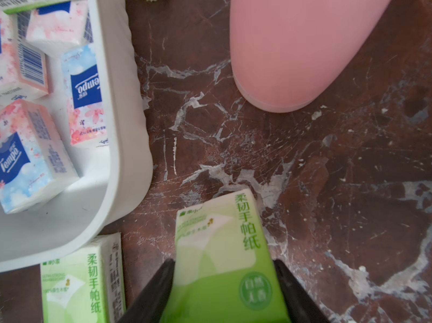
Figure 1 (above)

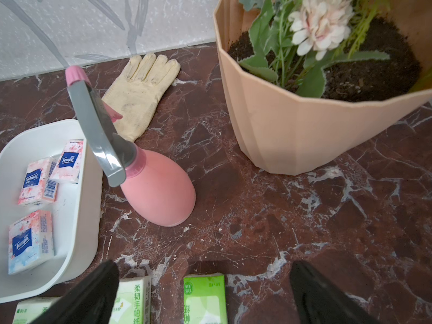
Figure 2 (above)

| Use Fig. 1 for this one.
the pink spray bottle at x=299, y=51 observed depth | 8.7 cm. |
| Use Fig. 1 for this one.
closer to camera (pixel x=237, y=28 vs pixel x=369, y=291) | Pixel x=237, y=28. |
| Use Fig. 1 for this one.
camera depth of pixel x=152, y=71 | 17.6 cm. |
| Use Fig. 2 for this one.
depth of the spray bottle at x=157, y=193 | 19.5 cm. |
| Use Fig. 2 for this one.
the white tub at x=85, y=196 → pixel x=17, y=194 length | 16.1 cm. |
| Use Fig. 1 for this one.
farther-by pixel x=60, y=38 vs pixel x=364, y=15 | 7.9 cm. |
